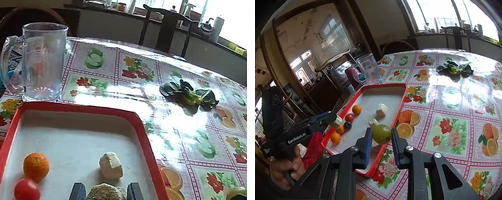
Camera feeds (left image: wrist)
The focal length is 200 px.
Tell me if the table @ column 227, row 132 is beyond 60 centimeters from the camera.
No.
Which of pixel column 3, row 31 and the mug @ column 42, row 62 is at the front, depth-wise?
mug @ column 42, row 62
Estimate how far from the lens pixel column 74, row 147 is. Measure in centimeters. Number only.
25.7
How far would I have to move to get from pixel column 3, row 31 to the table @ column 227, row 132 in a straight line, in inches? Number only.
69.6
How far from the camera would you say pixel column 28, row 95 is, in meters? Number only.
0.308
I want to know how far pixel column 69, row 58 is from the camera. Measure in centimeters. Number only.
45.7
